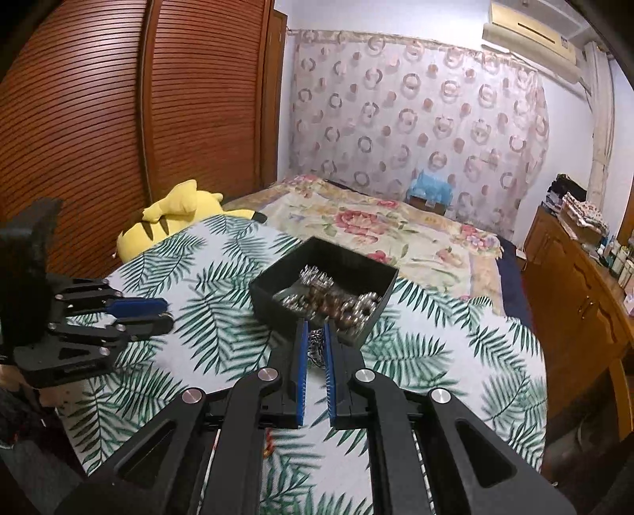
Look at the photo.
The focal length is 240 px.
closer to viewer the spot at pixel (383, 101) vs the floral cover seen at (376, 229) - The floral cover seen at (376, 229)
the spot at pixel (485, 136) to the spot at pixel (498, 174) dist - 0.3 m
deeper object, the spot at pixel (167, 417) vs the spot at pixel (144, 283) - The spot at pixel (144, 283)
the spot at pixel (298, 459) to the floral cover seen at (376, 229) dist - 1.1 m
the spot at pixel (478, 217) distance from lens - 1.7 m
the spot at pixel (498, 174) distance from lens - 1.4 m
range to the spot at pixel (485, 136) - 1.4 m
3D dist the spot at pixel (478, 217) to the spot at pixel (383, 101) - 1.2 m
